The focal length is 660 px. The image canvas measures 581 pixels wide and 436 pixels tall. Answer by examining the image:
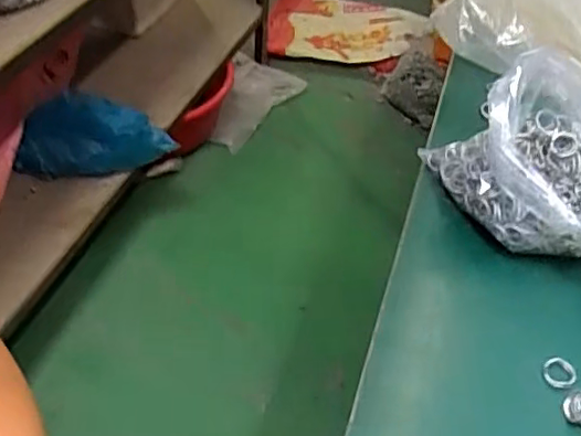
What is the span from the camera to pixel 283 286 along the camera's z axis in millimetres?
1347

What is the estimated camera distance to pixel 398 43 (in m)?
1.772

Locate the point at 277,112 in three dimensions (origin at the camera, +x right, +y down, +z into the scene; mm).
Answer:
(-31, -271, 1699)

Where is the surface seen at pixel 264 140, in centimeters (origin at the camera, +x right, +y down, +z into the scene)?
(-6.2, -18.9, 162.9)

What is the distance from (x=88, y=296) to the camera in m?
1.375

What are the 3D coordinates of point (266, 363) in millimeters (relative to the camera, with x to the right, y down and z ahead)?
(-44, 276, 1244)

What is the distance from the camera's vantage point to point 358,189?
152.6 cm

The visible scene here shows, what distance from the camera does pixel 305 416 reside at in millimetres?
1161

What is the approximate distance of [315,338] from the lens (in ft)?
4.091

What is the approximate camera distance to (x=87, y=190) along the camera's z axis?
3.918 ft

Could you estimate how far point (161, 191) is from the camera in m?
1.535

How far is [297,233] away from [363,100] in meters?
0.495

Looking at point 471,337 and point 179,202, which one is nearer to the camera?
point 471,337

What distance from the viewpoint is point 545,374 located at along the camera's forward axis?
0.445 m

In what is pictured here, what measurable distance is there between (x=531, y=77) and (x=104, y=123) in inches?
33.95

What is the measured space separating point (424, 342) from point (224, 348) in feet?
2.822

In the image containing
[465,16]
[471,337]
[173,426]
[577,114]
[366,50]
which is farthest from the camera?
[366,50]

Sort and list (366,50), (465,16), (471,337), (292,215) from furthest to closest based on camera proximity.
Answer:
(366,50) > (292,215) > (465,16) > (471,337)

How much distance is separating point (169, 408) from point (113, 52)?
847 mm

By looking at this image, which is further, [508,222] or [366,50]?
[366,50]

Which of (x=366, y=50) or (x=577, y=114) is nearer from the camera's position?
(x=577, y=114)

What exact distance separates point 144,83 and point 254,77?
31.6cm

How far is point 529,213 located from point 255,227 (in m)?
0.998
